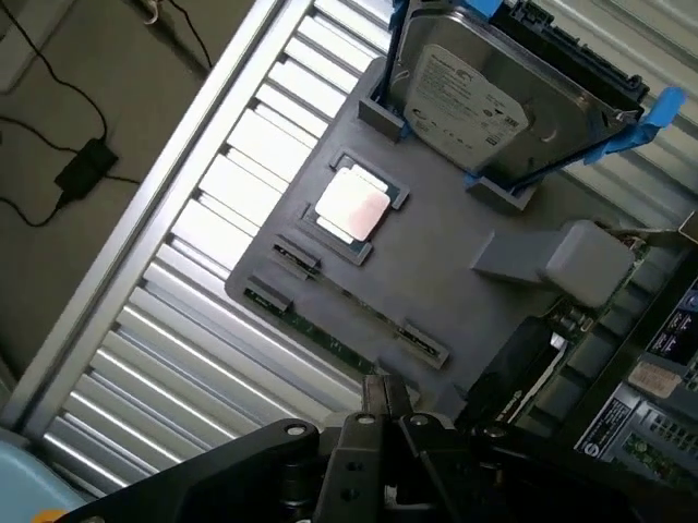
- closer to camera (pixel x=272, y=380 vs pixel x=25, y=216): pixel x=272, y=380
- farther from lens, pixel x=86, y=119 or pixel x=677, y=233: pixel x=86, y=119
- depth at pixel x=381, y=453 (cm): 9
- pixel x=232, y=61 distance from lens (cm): 31
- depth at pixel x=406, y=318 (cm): 31
